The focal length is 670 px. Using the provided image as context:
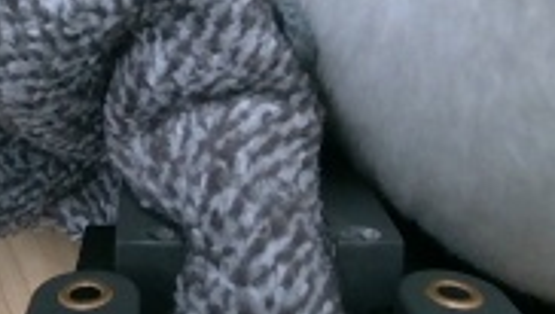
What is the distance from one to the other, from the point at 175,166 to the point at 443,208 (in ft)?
0.113

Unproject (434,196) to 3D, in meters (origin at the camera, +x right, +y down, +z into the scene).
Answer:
(0.019, 0.005, 0.087)

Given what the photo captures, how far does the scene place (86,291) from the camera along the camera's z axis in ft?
0.233

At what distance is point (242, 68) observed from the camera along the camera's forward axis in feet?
0.257

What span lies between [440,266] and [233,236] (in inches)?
1.35

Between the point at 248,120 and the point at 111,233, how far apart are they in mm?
26

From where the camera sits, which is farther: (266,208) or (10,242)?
(10,242)

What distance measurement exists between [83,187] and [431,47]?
52 millimetres

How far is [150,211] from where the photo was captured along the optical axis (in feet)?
0.263

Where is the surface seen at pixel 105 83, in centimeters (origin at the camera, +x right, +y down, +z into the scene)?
(-2.2, -0.9, 8.1)

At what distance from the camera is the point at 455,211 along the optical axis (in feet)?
0.283

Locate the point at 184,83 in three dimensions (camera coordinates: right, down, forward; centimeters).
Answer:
(-1.1, -0.9, 7.8)

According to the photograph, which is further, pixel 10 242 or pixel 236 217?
pixel 10 242

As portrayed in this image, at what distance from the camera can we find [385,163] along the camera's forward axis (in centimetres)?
8.9

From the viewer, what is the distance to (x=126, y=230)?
7.6 cm

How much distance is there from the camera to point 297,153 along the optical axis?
0.079 metres

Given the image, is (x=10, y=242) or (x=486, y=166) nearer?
(x=486, y=166)

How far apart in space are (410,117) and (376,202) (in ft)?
0.038

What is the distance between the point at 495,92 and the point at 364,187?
0.84 inches

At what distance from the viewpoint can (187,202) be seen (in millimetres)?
76

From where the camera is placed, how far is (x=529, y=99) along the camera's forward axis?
0.074 meters
